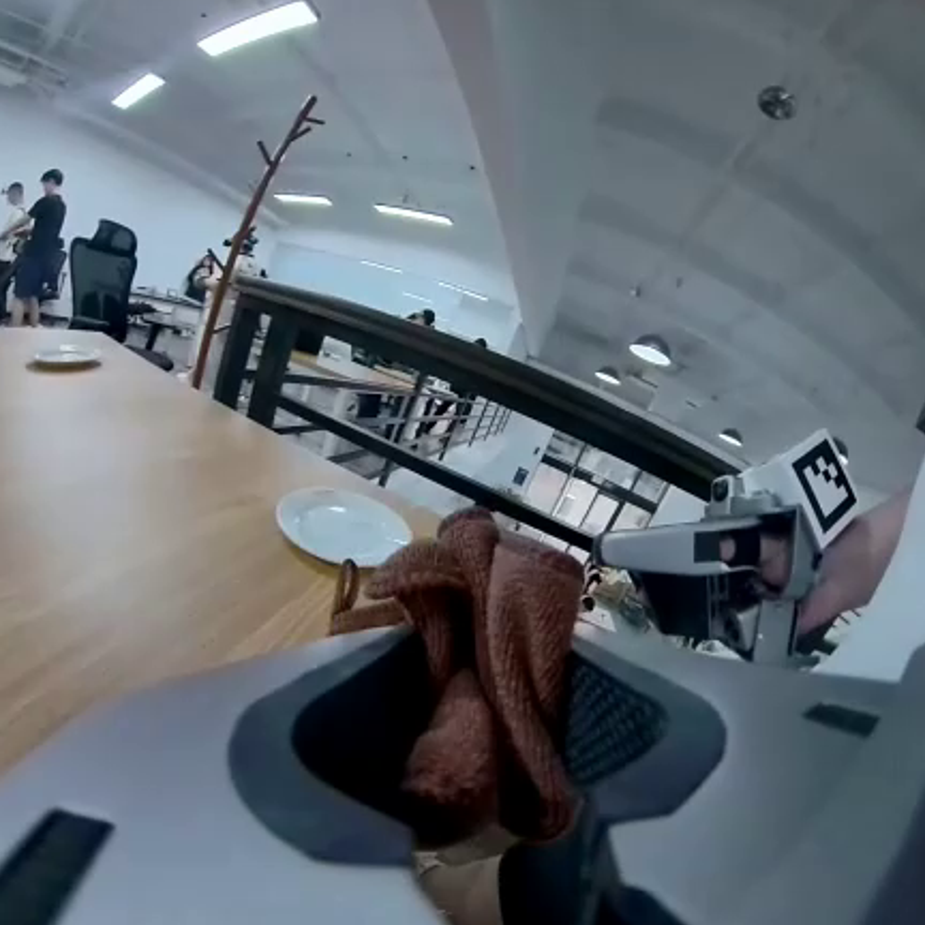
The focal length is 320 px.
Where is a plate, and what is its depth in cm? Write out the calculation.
Pixel: (335, 525)
Edges: (277, 517), (409, 536)
Size in pixels = sqrt((409 - 277)^2 + (536 - 517)^2) = 133 px
Real size ≈ 14.6 cm
Depth = focal length * real size / size in pixels = 320 * 14.6 / 133 = 35.1 cm
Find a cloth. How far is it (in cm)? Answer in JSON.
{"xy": [493, 600], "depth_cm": 9.4}
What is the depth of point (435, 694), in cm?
9.5
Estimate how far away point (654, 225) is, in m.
2.736
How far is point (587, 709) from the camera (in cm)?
7.7
